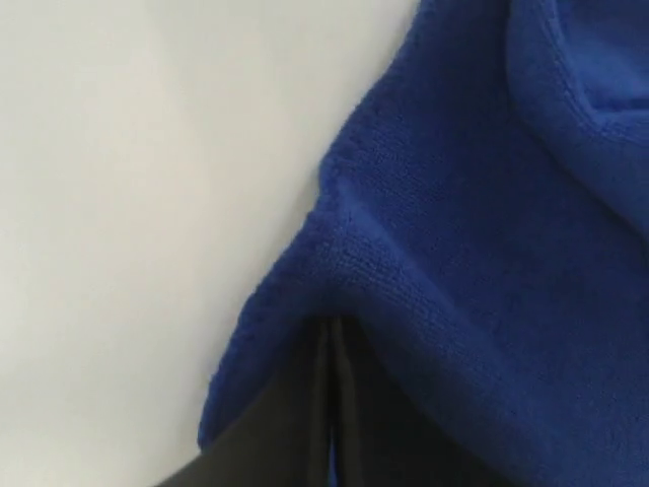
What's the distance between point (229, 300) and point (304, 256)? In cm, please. Around 2.7 centimetres
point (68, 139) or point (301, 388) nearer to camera Point (301, 388)
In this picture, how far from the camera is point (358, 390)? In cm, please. Around 8.4 centimetres
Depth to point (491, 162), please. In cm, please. Around 11.9 centimetres
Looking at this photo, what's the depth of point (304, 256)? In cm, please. Around 11.1 centimetres
